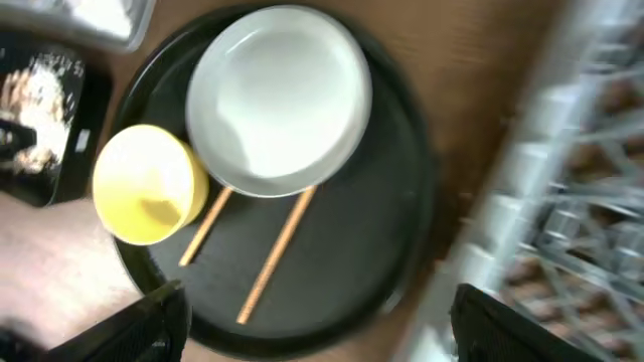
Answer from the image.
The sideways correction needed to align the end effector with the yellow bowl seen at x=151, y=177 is 194 millimeters left.
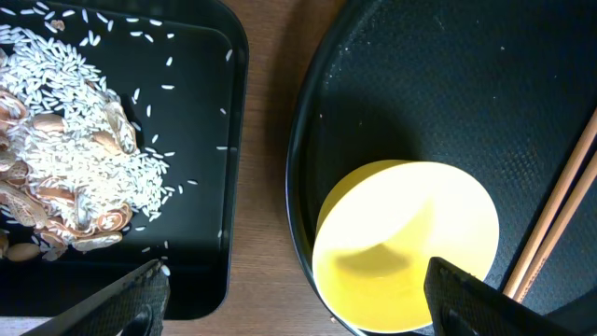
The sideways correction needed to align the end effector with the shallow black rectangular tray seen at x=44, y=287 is 164 millimeters left.
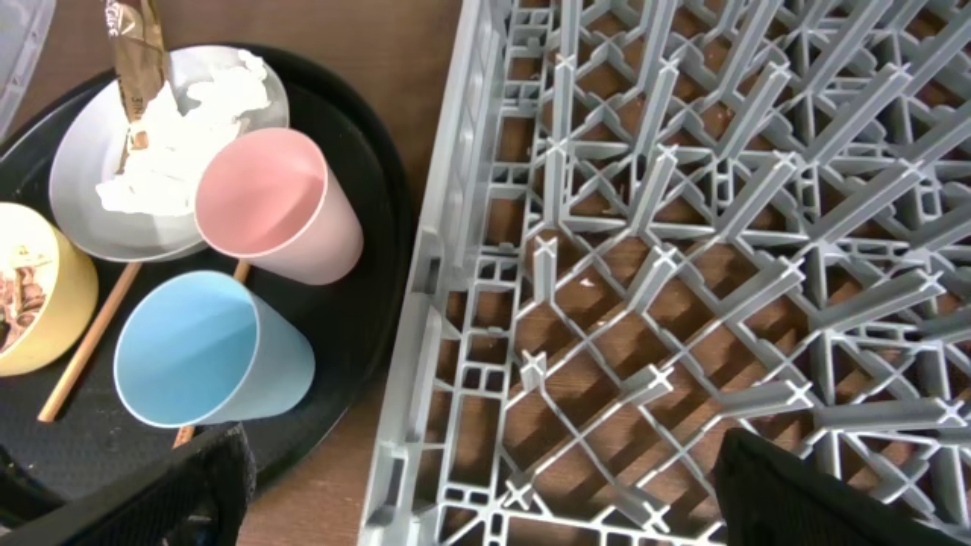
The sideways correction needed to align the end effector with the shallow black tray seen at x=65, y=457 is 271 millimeters left.
